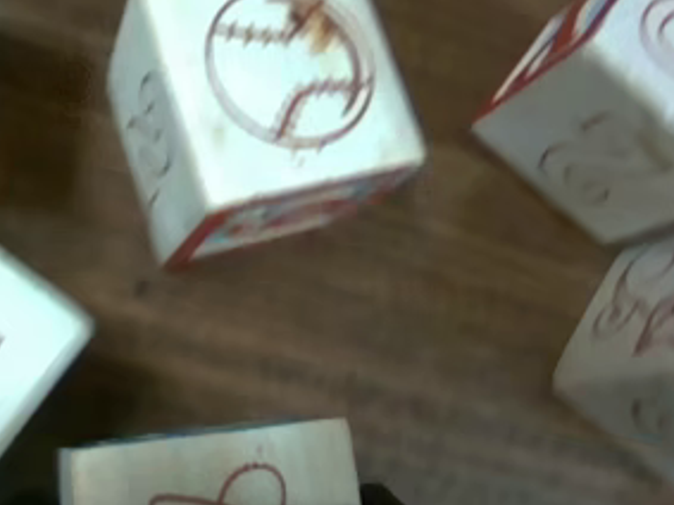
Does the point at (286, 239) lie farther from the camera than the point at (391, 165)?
yes

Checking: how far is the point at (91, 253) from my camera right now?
around 11 centimeters

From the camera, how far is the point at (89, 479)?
around 7 centimeters

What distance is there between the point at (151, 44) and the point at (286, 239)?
around 4 centimeters

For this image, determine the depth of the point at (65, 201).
around 11 centimeters

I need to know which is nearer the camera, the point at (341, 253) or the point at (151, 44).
the point at (151, 44)

